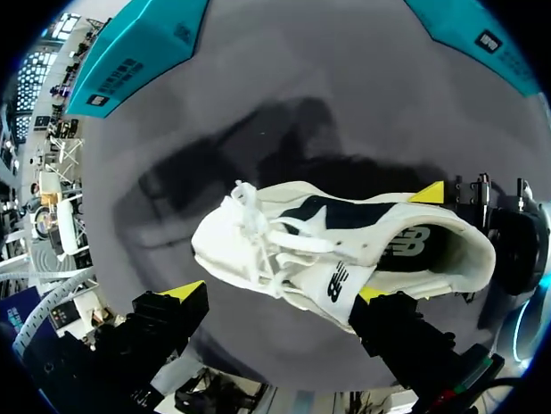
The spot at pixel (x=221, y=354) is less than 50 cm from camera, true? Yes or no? Yes
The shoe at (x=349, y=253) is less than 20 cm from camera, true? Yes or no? Yes
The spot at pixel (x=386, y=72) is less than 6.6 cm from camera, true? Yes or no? No
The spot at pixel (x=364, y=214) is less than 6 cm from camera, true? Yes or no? No
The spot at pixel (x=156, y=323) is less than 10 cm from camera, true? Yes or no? Yes
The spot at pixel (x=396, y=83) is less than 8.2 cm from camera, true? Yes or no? No
